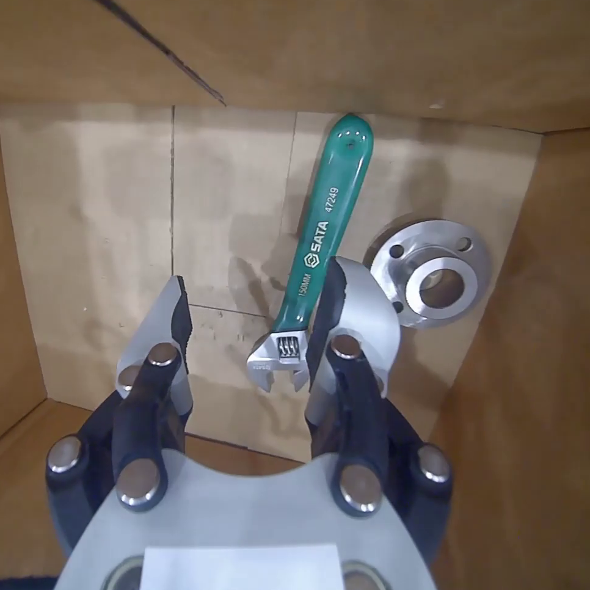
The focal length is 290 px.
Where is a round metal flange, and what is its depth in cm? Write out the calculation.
Pixel: (431, 268)
Endpoints: (409, 226), (461, 316)
Size in pixels = √((461 − 409)² + (316 − 226)²) = 104 px
Real size ≈ 4.7 cm
Distance from the camera = focal length × real size / size in pixels = 290 × 4.7 / 104 = 13.1 cm
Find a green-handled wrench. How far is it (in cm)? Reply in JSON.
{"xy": [347, 152], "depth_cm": 12.4}
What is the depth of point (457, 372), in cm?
16.0
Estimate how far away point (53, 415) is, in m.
0.223
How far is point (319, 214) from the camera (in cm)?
13.6
